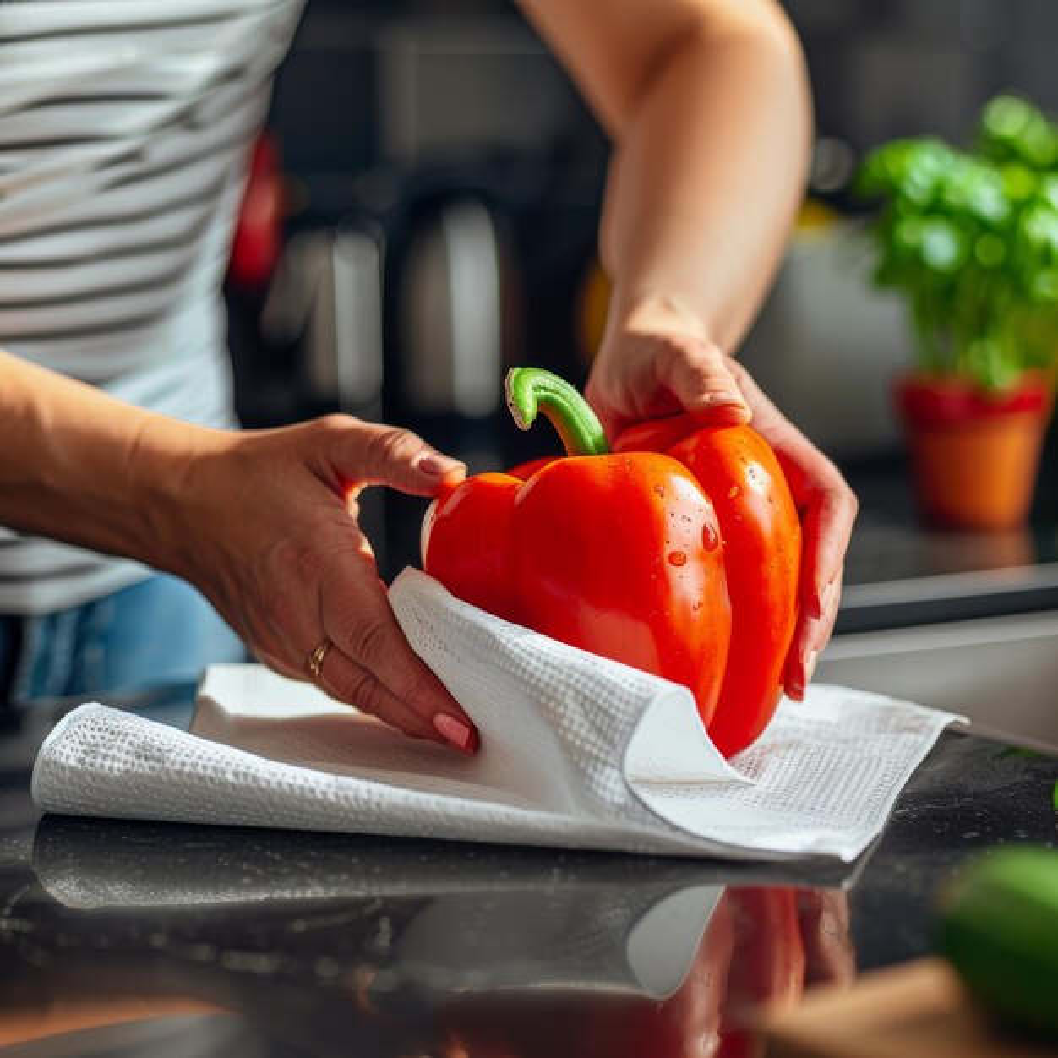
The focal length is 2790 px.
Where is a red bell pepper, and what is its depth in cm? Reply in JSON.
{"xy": [636, 551], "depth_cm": 81.9}
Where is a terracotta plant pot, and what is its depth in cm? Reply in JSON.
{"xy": [974, 448], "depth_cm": 163.6}
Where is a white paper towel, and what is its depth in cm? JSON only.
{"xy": [526, 759], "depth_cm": 79.6}
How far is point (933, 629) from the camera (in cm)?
144.3
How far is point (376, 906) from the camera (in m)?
0.744
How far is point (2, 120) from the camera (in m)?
1.086
